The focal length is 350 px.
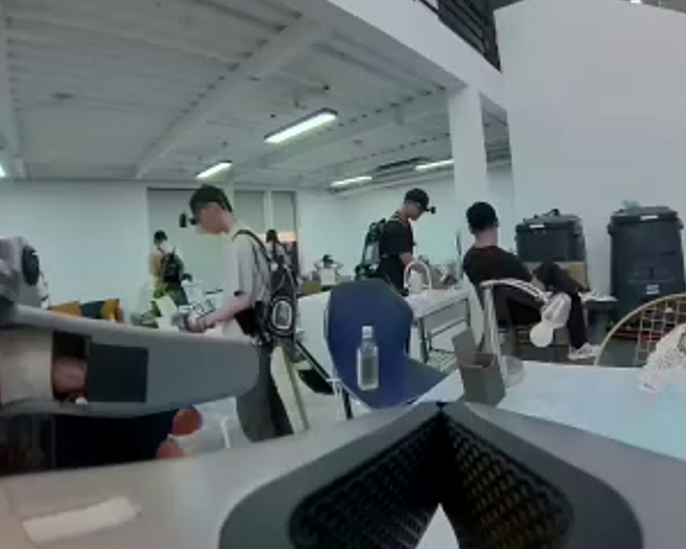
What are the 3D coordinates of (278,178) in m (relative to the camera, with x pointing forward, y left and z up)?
(5.753, 1.094, 1.559)

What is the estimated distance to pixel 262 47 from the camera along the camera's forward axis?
2.466 metres

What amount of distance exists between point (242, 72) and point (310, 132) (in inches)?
78.88

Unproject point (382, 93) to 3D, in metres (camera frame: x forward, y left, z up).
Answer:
(3.435, -0.341, 1.936)

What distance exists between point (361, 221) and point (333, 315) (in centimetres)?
445.6

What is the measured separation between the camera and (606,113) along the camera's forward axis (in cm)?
232.0

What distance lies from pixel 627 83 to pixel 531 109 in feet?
3.267

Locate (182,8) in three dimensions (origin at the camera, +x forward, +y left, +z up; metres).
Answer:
(1.932, 1.165, 1.665)

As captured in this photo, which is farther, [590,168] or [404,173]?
[404,173]

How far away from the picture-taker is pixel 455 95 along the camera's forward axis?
9.204ft

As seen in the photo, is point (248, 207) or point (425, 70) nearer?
point (425, 70)

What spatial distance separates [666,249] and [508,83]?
237.3 cm

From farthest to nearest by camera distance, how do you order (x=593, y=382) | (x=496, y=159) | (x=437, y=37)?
(x=496, y=159)
(x=437, y=37)
(x=593, y=382)

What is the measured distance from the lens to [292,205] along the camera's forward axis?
19.647 feet

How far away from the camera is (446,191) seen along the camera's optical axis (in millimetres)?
5306

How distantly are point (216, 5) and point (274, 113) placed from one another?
6.302ft

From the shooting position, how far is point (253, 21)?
85.47 inches

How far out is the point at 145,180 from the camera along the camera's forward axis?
5649mm

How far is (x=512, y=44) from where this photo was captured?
291.7cm

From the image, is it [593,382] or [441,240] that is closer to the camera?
[593,382]

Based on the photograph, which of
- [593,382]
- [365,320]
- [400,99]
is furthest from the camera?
[400,99]

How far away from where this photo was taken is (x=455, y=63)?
98.40 inches

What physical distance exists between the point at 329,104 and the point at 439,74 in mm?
1546
